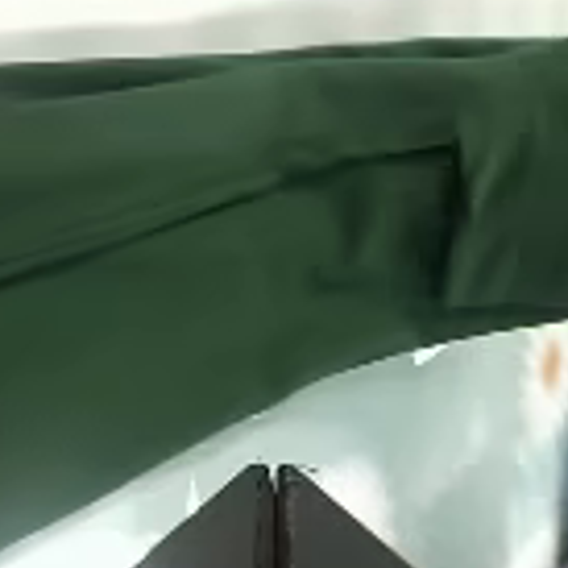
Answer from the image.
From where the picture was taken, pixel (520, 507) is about 69.4 centimetres away.
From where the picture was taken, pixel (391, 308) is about 46.0 centimetres away.
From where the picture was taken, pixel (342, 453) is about 49.4 centimetres away.
